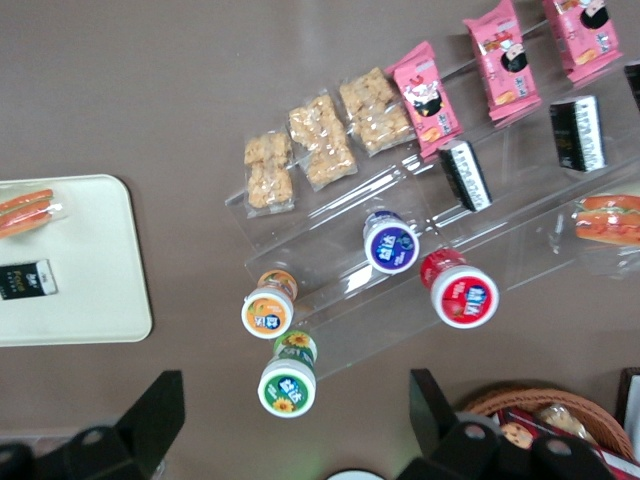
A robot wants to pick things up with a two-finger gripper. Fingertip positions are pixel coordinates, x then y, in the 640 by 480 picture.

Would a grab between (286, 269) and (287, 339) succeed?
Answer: Yes

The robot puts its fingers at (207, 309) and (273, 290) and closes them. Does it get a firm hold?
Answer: No

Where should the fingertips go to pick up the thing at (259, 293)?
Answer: [[240, 290], [301, 318]]

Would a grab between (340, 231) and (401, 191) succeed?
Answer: No

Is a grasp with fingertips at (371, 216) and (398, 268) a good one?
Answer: No

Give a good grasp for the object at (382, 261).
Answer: [[355, 254], [417, 217]]

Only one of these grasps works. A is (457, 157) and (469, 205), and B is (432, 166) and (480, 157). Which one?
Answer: B

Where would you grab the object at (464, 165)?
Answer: [[439, 185], [483, 165]]

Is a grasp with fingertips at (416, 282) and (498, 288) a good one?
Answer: Yes

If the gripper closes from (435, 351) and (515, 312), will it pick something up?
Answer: No

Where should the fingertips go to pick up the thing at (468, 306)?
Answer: [[424, 311], [490, 263]]

